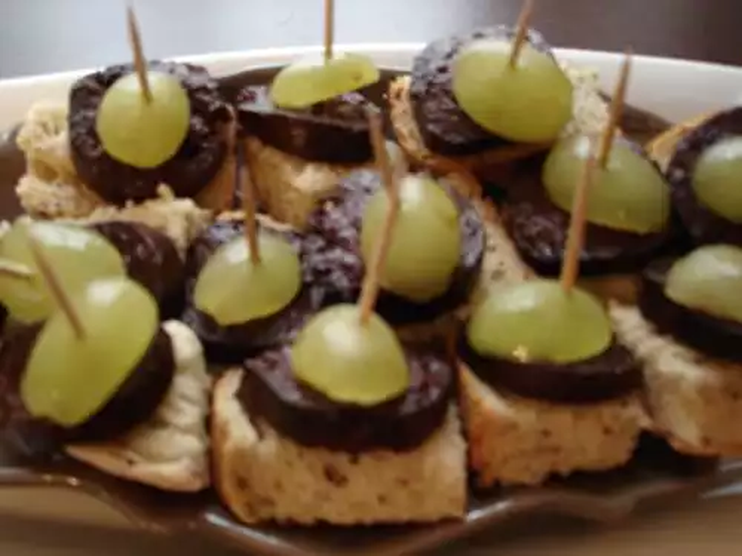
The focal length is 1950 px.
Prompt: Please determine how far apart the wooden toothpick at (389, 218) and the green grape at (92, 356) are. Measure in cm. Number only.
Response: 5.5

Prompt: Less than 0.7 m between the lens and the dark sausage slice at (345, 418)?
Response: yes

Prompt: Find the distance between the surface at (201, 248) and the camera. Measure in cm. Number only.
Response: 36.8

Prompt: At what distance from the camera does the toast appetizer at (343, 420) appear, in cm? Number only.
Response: 32.5

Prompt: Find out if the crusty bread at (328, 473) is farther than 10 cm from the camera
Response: yes

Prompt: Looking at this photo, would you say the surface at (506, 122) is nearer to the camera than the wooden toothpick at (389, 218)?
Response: no

